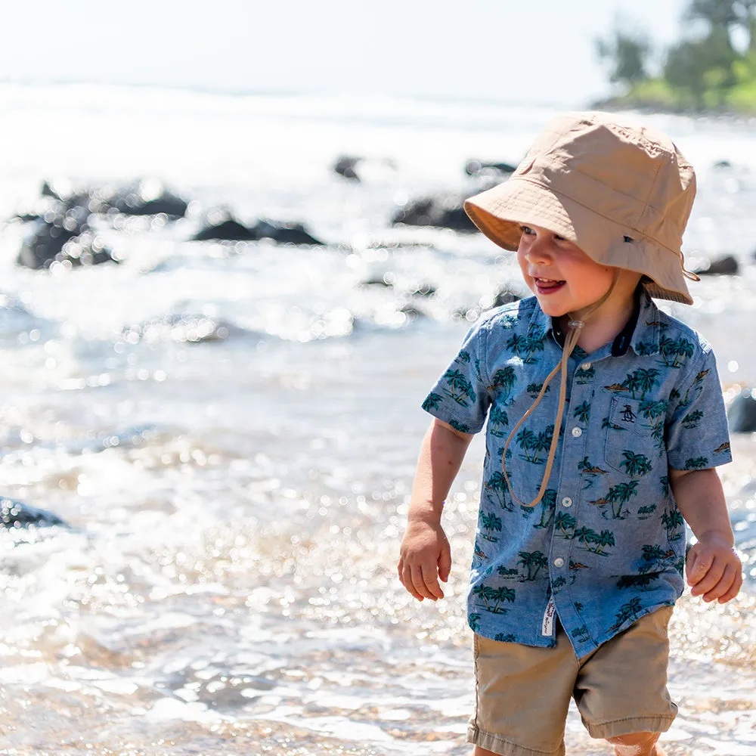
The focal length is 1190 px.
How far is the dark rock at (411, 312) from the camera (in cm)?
935.9
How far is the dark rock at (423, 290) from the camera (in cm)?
1043.8
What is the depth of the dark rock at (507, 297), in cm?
955.5
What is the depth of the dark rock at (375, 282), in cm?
1082.8
